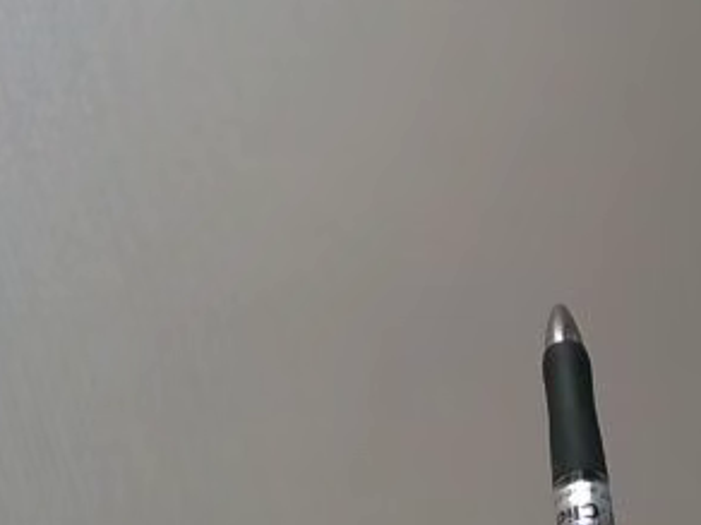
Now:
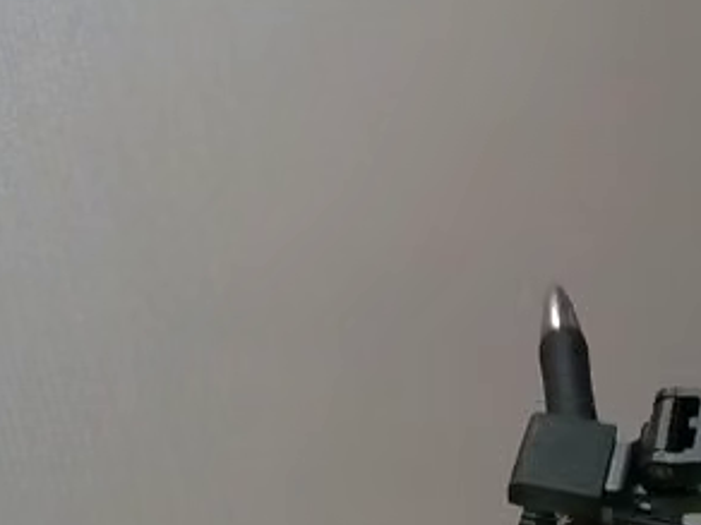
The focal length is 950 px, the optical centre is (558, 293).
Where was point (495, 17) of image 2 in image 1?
[503, 43]
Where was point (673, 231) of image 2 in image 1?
[686, 254]
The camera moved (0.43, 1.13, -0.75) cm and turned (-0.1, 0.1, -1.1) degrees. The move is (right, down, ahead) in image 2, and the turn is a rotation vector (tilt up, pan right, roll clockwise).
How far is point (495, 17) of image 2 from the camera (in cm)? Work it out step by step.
In image 1: (503, 43)
Lens distortion: small
With the camera's turn undone = (503, 43) rotated by (0.1, -0.1, 1.1) degrees = (506, 40)
Parallax in y = 40 - 17 = 23 px
Pixels from centre = 40 - 293 = -253 px
Depth = (focal length * move down - pixels from centre * move ahead) / parallax = (950 * 1.13 - (-253) * (-0.75)) / 23 = (1073.5 - 189.75) / 23 = 883.75 / 23 = 38.4 cm
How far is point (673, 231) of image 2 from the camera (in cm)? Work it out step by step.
In image 1: (686, 254)
Lens distortion: small
With the camera's turn undone = (686, 254) rotated by (0.1, -0.1, 1.1) degrees = (685, 255)
Parallax in y = 255 - 231 = 24 px
Pixels from centre = 255 - 293 = -38 px
Depth = (focal length * move down - pixels from centre * move ahead) / parallax = (950 * 1.13 - (-38) * (-0.75)) / 24 = (1073.5 - 28.5) / 24 = 1045 / 24 = 43.5 cm
